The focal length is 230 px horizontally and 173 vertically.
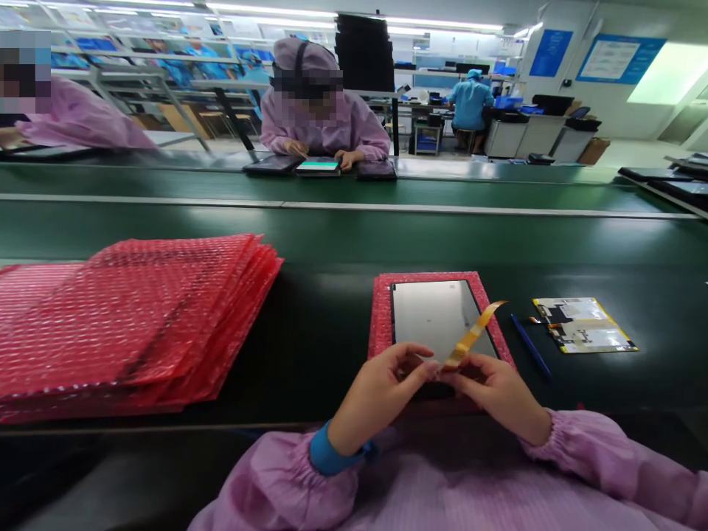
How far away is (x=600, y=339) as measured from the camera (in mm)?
283

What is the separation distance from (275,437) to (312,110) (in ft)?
4.11

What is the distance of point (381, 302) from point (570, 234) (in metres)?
0.97

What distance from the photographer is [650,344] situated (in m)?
0.71

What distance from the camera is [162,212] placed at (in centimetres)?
134.0

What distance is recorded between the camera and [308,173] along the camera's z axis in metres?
0.96

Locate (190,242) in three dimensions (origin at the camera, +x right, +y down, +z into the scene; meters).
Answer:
(-0.241, -0.047, 0.460)

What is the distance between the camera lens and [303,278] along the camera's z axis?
1334 millimetres

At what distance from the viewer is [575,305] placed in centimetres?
33.5

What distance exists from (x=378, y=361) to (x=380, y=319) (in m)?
0.13

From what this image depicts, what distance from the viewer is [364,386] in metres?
0.24

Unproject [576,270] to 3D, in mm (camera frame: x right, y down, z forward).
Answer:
(1041, 35, 860)

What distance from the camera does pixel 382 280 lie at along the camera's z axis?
0.46 meters

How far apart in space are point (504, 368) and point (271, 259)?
0.42 meters

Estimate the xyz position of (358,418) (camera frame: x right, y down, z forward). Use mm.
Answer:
(6, 185, 221)

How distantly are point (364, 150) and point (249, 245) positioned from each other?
3.053 ft

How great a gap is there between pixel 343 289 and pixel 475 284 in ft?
3.19

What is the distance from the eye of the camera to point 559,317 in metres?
0.32
